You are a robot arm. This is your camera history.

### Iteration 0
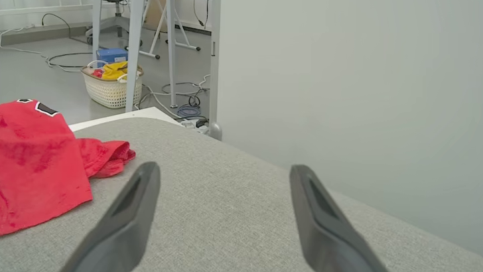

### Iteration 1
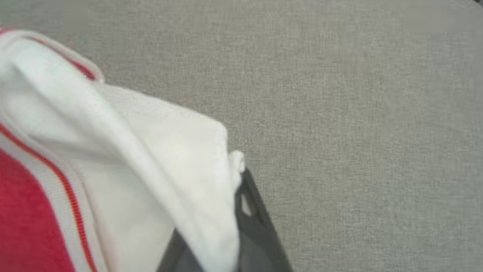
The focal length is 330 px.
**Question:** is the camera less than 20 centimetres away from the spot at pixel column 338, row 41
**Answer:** No

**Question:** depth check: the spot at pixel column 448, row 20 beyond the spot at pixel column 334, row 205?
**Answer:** Yes

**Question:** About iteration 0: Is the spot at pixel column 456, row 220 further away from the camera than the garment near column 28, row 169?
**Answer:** Yes

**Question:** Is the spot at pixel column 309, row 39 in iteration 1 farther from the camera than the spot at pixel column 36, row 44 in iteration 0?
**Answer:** No

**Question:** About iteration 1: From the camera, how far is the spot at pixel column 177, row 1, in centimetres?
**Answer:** Roughly 30 centimetres

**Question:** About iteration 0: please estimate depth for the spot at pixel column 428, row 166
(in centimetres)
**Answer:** Roughly 57 centimetres

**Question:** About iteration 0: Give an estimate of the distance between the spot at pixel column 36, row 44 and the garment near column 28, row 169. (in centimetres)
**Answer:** Roughly 275 centimetres

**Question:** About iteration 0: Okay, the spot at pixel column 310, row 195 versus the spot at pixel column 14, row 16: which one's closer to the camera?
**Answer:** The spot at pixel column 310, row 195

